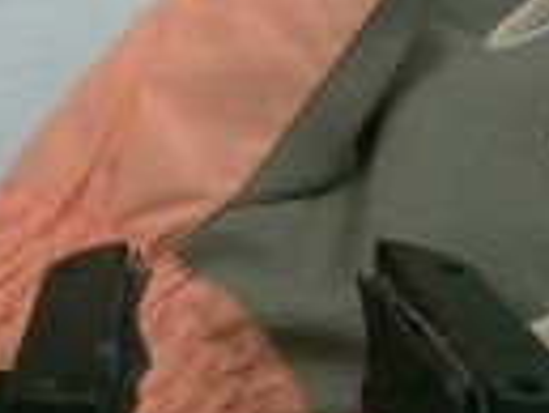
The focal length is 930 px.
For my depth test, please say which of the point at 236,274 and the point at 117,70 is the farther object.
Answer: The point at 117,70, I'd say.
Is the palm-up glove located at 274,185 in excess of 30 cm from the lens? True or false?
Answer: false
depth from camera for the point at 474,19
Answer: Roughly 19.3 cm from the viewpoint.
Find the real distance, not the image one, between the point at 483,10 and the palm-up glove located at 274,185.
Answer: That's roughly 7.3 cm.
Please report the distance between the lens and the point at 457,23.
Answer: Maybe 19.2 cm.
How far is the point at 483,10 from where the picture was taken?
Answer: Close to 19.3 cm.
